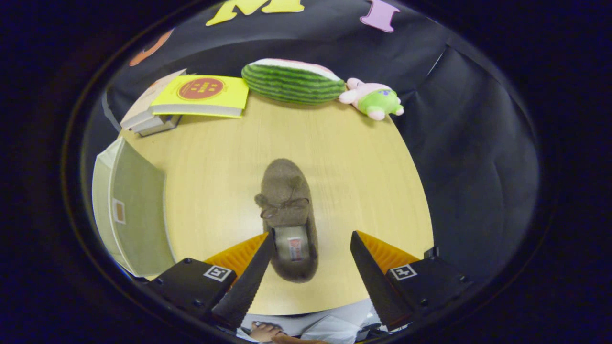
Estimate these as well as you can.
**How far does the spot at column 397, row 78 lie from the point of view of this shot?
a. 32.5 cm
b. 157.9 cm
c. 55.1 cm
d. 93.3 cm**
c

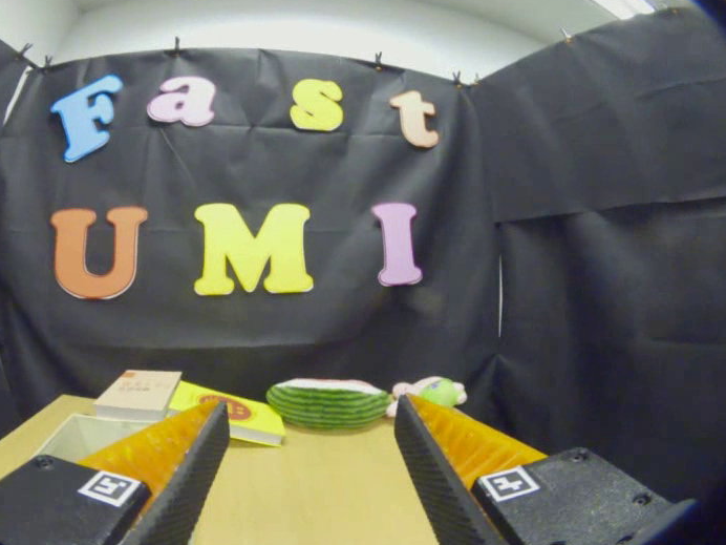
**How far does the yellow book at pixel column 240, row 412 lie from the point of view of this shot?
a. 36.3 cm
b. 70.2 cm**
b

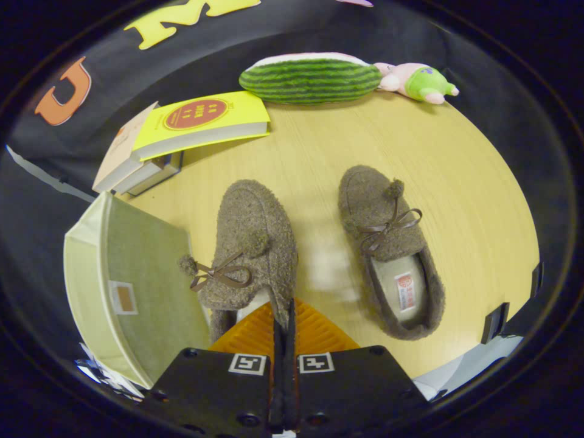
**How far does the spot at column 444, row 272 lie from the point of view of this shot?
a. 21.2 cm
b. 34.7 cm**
a

